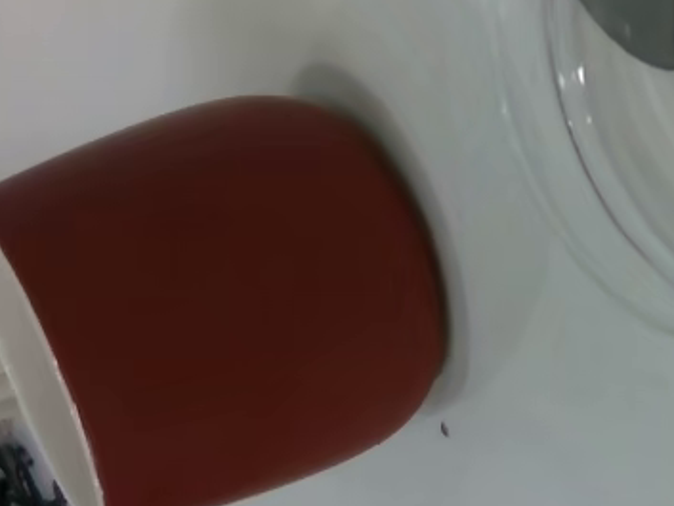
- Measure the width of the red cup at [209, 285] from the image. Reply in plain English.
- Maybe 113 millimetres.
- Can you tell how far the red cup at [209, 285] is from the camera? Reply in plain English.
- Close to 242 millimetres.
